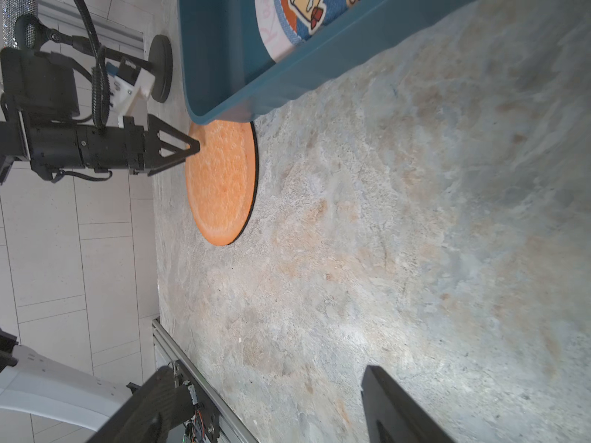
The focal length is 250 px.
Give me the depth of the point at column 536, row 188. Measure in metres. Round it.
0.15 metres.

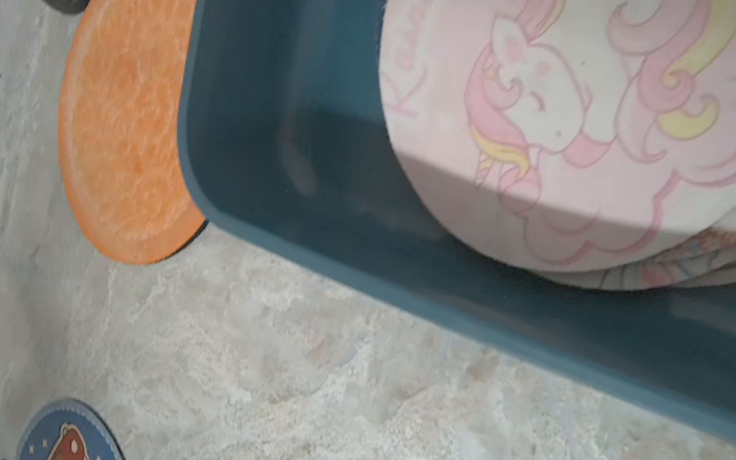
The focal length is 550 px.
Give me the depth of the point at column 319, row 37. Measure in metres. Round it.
0.32 metres.

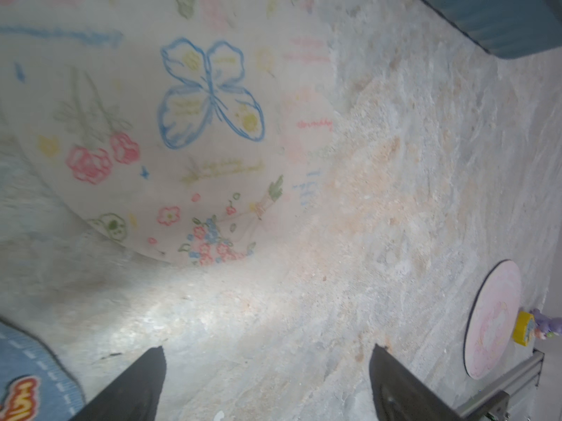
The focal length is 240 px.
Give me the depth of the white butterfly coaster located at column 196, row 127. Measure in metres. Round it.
0.12 metres.

